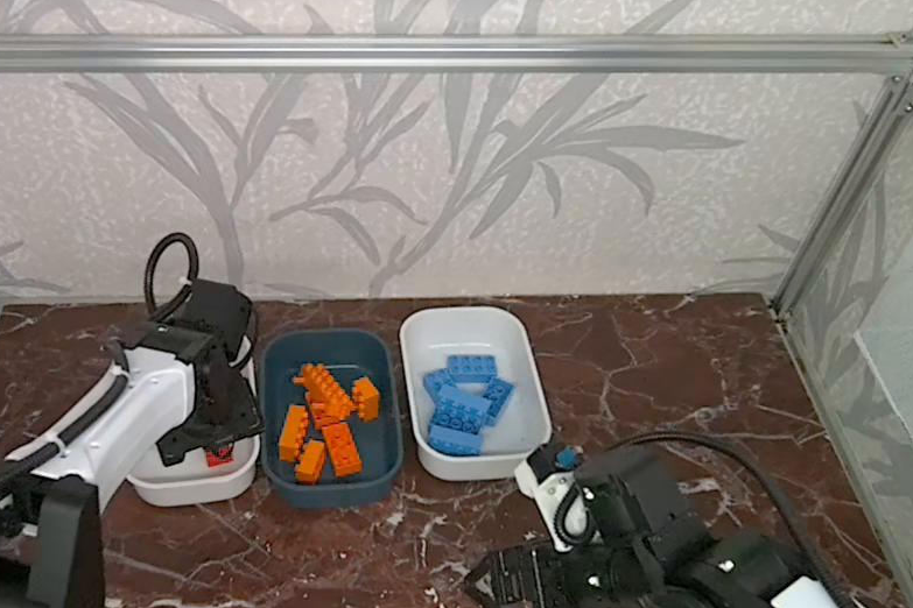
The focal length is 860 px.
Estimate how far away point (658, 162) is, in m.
1.106
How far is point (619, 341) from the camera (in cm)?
119.0
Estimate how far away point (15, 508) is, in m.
0.564
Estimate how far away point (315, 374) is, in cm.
110.2
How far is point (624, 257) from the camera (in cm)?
122.3
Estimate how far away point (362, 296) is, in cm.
126.9
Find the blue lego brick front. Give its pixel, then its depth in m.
(497, 391), 1.091 m
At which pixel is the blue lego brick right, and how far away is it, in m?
(437, 383), 1.109 m
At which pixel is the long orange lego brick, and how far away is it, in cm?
(322, 390), 108.4 cm
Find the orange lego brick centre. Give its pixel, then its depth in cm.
(308, 471), 102.5 cm
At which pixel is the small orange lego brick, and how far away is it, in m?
(364, 397), 1.070 m
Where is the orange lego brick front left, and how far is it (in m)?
(344, 451), 1.044 m
